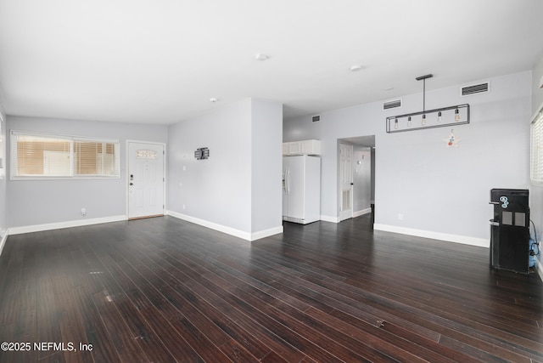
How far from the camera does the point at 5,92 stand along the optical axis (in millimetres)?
4180

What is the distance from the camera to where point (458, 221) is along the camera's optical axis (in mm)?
4547

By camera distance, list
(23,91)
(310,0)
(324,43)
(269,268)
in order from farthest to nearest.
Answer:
1. (23,91)
2. (269,268)
3. (324,43)
4. (310,0)

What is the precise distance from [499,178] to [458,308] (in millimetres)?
2824

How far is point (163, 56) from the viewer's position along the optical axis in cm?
310

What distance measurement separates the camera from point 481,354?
1.87 meters

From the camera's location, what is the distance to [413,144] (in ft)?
16.6

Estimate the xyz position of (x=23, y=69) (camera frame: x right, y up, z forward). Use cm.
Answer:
(-329, 149, 336)

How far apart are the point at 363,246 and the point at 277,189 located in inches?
79.7

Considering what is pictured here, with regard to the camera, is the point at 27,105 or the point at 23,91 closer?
the point at 23,91

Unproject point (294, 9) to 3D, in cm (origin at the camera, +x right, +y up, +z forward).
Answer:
(21, 151, 223)

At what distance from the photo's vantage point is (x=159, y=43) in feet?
9.15

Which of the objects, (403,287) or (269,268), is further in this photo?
(269,268)

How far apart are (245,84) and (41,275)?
391 cm

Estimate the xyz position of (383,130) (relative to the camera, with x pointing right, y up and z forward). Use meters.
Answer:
(2.40, 1.10, 5.46)

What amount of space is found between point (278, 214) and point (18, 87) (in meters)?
4.94

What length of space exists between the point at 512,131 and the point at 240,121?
4.61 m

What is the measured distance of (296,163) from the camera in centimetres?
634

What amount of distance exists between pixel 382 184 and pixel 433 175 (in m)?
1.00

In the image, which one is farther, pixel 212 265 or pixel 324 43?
pixel 212 265

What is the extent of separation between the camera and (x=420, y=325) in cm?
223

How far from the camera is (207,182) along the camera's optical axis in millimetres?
6152

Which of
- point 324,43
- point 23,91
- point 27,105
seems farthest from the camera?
point 27,105
